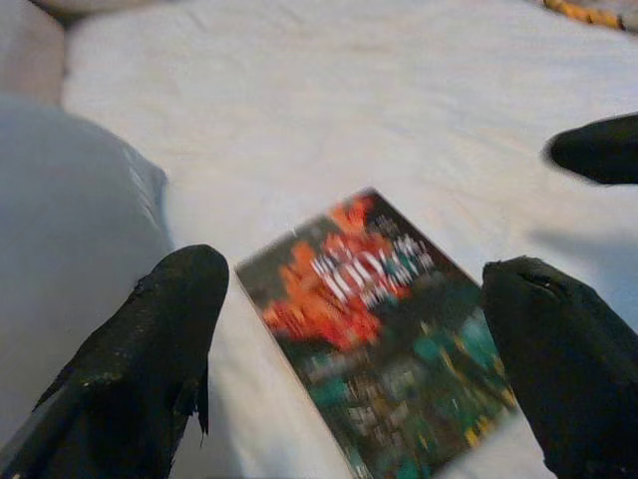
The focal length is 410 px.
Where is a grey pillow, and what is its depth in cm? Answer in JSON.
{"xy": [83, 234], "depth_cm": 22.6}
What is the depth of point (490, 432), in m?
0.250
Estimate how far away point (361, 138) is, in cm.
46.2
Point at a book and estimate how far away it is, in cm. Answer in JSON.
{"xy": [373, 316], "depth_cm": 30.4}
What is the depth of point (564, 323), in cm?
7.1
